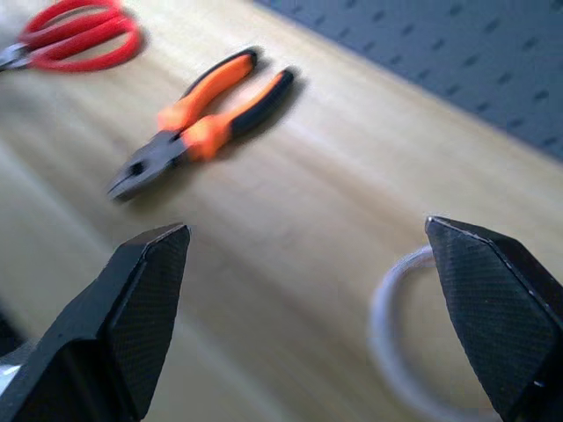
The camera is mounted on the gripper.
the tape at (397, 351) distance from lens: 17.0 centimetres.
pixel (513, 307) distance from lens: 6.7 centimetres.
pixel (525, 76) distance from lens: 22.4 centimetres.
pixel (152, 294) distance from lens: 7.3 centimetres.
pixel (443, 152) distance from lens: 24.0 centimetres.
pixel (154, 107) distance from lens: 24.7 centimetres.
